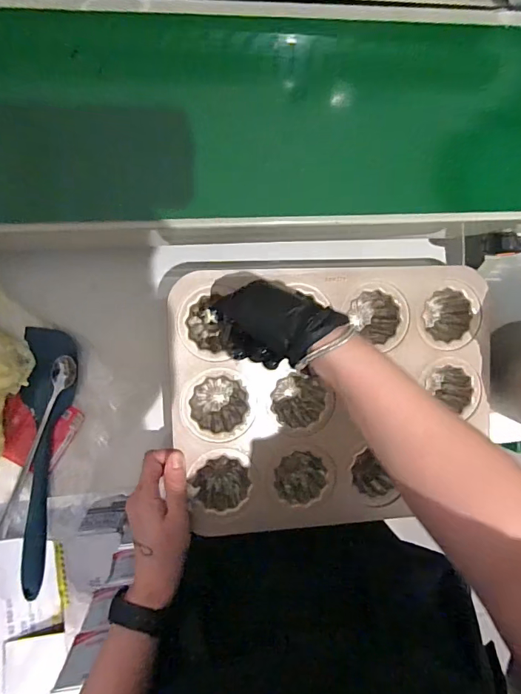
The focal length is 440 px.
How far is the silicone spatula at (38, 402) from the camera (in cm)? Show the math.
Edge pixels: (52, 328), (37, 595)
Actual size ≈ 27.0 cm
Size in pixels = √((52 − 37)² + (595 − 328)²) = 267 px
Distance = focal length × actual size / size in pixels = 440 × 27.0 / 267 = 44.5 cm
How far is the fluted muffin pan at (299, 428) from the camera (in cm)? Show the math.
Edge pixels: (171, 403), (489, 403)
Actual size ≈ 33.0 cm
Size in pixels = 489 − 171 = 318 px
Distance = focal length × actual size / size in pixels = 440 × 33.0 / 318 = 45.7 cm
